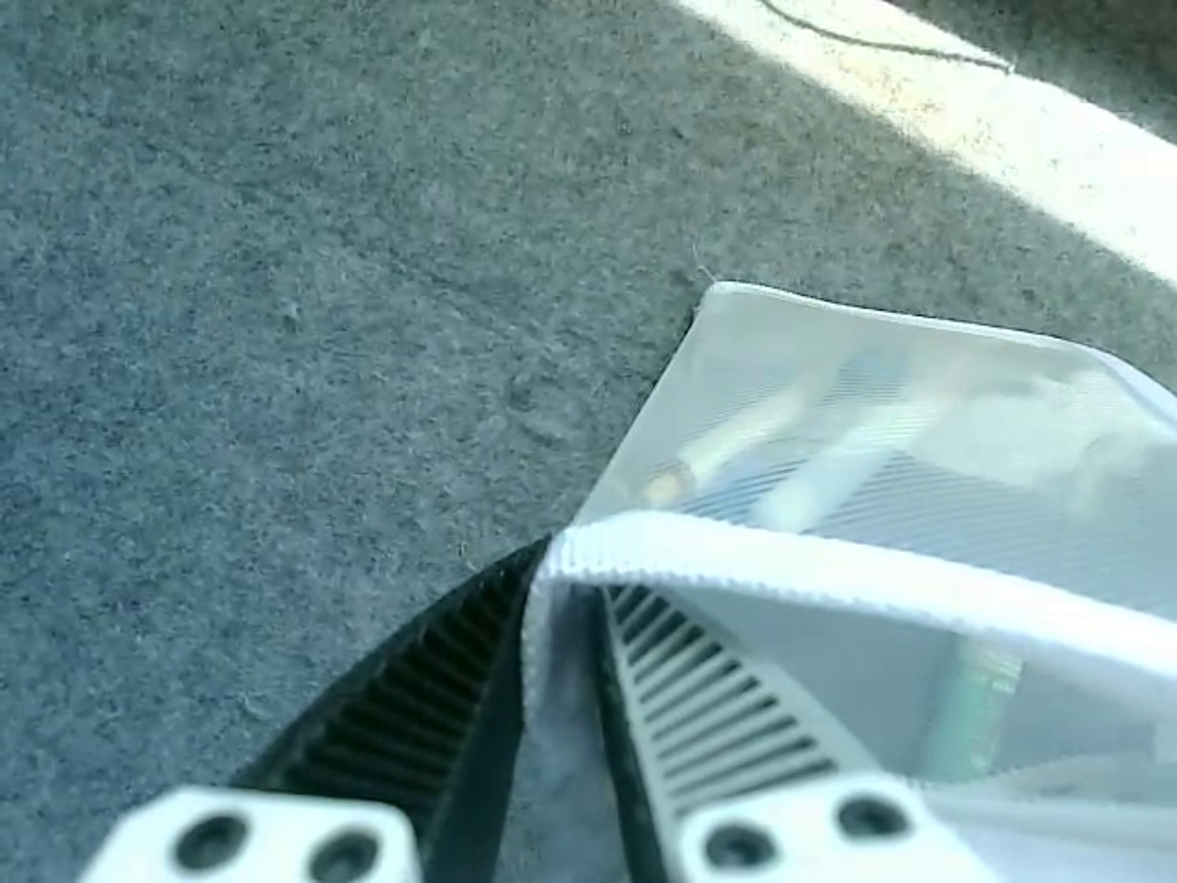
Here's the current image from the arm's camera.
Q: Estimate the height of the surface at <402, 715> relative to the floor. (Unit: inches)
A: Relative to the floor, the height of the surface at <402, 715> is 7.0 inches.
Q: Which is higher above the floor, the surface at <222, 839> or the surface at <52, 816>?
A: Of the surface at <222, 839> and the surface at <52, 816>, the surface at <222, 839> is higher.
